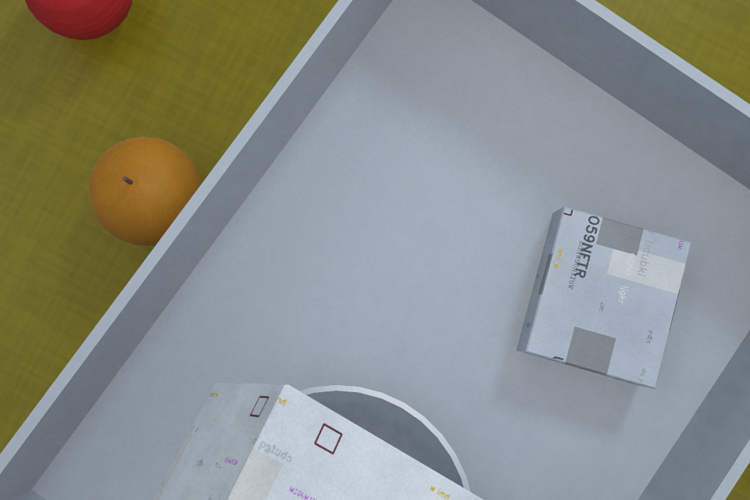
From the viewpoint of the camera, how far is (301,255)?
456 millimetres

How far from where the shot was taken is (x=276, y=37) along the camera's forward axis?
47.3cm

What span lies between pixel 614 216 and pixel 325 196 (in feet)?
0.569

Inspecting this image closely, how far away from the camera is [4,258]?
0.459m

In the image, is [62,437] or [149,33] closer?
[62,437]

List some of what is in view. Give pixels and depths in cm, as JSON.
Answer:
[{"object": "box", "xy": [604, 297], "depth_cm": 42.5}]

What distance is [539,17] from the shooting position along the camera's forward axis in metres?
0.438

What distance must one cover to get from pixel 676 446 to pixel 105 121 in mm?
389

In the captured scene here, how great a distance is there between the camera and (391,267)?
45.6 cm

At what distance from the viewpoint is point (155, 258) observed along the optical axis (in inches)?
15.10

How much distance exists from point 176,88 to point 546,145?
0.747 ft

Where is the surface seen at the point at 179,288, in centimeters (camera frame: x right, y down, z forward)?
(-11.6, 2.3, 45.3)

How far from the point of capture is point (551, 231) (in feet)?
1.466

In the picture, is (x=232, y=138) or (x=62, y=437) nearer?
(x=62, y=437)

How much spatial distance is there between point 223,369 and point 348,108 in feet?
0.566

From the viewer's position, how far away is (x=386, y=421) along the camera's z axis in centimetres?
42.8

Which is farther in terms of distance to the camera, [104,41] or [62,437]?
[104,41]

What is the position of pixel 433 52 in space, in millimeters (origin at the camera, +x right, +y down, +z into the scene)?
(36, -121, 469)
